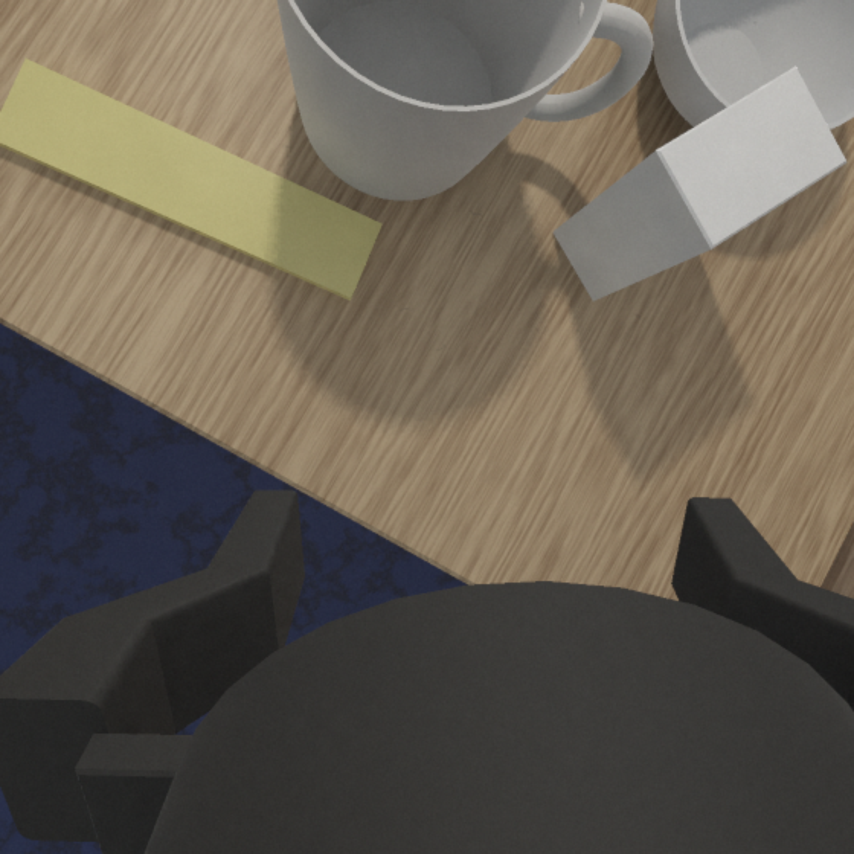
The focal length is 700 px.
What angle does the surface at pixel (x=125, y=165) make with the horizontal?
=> 0 deg.
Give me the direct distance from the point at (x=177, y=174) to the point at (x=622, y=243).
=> 17 cm.
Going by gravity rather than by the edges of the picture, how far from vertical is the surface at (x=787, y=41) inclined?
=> 47 deg.
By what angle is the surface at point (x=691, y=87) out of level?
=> 87 deg.
